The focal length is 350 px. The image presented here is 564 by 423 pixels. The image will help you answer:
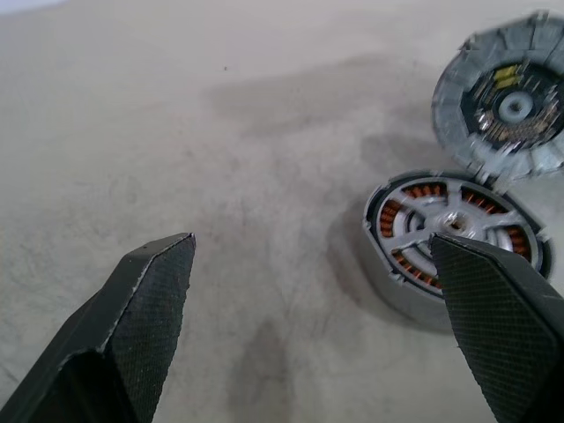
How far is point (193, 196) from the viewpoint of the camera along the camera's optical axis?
0.766 ft

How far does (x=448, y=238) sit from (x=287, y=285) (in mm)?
106

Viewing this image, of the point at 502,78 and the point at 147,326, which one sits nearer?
the point at 147,326

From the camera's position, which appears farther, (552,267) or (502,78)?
(502,78)

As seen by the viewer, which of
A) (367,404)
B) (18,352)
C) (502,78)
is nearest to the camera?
(367,404)

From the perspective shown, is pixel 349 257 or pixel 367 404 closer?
pixel 367 404

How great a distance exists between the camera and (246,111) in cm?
29.9

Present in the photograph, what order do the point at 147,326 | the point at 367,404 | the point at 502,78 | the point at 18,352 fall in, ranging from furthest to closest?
the point at 502,78 > the point at 18,352 > the point at 367,404 > the point at 147,326

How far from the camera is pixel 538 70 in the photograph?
190 millimetres

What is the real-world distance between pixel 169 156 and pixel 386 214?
0.547ft

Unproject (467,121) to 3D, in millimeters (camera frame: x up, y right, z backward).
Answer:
(56, 110, -205)

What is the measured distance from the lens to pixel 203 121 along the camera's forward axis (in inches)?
11.53

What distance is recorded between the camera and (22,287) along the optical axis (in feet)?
0.629

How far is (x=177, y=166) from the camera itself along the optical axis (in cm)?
25.5

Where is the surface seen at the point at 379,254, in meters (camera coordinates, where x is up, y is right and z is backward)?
(-0.019, 0.046, -0.166)

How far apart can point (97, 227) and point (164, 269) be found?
6.49 inches

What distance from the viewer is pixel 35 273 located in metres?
0.198

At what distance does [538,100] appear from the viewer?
19.2cm

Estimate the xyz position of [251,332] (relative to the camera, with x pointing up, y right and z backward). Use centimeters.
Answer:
(-5.7, -1.5, -16.9)

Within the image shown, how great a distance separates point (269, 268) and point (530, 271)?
0.449ft

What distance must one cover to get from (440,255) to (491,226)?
0.337ft

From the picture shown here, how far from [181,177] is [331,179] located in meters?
0.106

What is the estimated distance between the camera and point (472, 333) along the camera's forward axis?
0.262 feet
